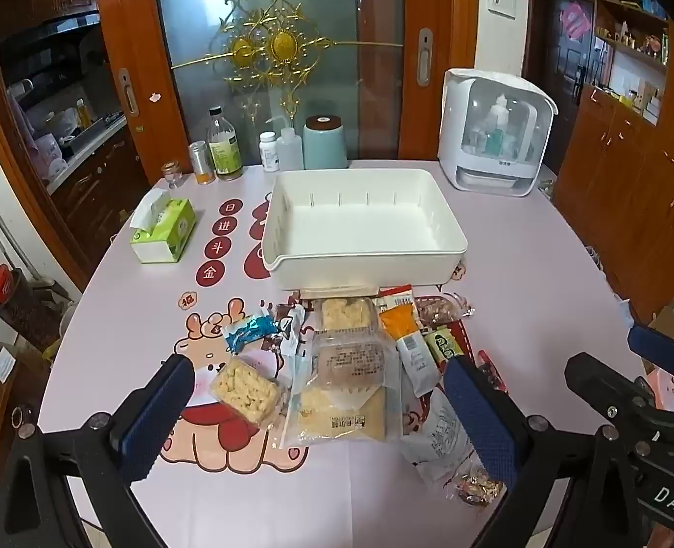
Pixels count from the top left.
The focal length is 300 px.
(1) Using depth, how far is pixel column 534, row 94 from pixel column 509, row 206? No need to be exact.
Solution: 0.30 metres
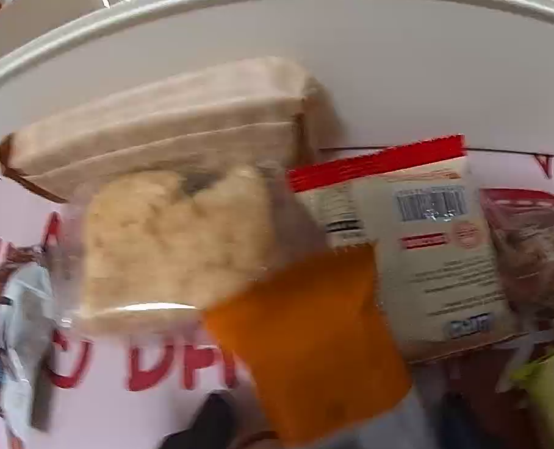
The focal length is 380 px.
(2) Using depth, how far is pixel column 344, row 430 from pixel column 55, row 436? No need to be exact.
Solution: 0.12 metres
